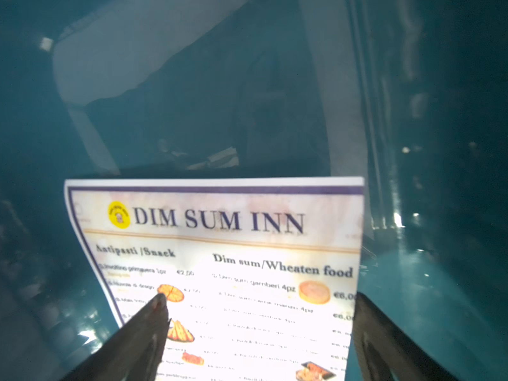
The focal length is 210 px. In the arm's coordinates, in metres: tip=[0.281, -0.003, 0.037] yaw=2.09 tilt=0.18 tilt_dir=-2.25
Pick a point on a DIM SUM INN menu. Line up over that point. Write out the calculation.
DIM SUM INN menu: at (246, 250)
Where the gripper would land: (260, 283)
Gap right in the picture: about -0.007 m
Gap up in the picture: about 0.018 m
Picture right, in the arm's axes = (cos(yaw), sin(yaw)) = (cos(2.09), sin(2.09)) = (-0.496, 0.868)
Picture up, in the arm's axes = (-sin(yaw), cos(yaw)) = (-0.868, -0.496)
Move = gap right * picture right + gap up * picture up = -0.007 * (-0.496, 0.868) + 0.018 * (-0.868, -0.496) = (-0.012, -0.015) m
Target = tip + move = (0.281, -0.003) + (-0.012, -0.015) = (0.269, -0.018) m
Distance to move = sqrt((-0.012)^2 + (-0.015)^2) = 0.019 m
Already lined up (within 0.02 m)? 0.019 < 0.02, so yes
